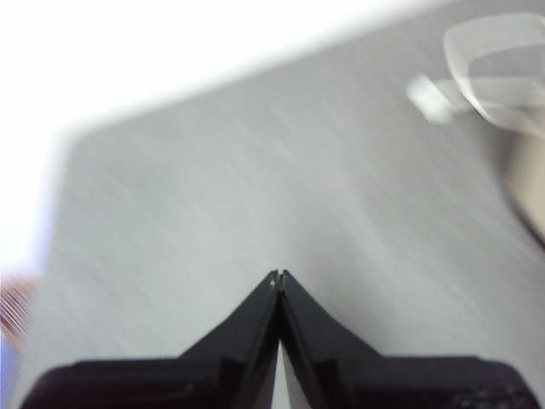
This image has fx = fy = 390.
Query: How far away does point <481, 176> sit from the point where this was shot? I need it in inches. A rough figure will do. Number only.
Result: 20
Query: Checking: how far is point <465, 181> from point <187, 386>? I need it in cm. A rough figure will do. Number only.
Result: 52
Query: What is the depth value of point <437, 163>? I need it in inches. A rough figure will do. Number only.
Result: 21
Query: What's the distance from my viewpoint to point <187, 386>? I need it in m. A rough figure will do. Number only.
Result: 0.05
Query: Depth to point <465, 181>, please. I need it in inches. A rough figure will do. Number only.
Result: 20
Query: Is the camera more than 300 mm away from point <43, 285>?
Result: yes
